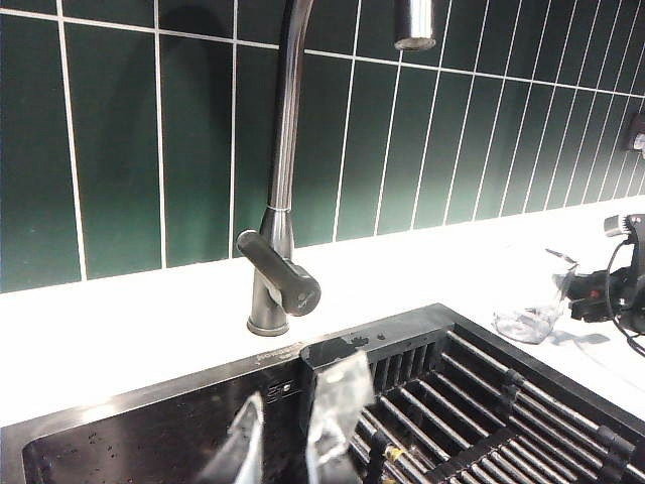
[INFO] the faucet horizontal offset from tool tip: left 36 mm
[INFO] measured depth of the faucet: 421 mm
